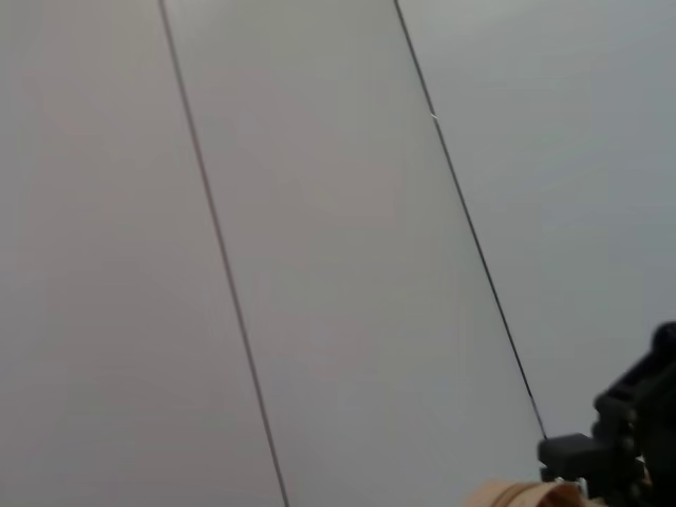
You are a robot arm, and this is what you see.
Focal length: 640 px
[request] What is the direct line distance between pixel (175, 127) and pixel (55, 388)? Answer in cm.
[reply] 20.9 centimeters
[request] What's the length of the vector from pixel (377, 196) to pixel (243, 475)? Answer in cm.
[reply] 30.5 centimeters
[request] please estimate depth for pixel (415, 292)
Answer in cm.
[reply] 62.1 centimeters
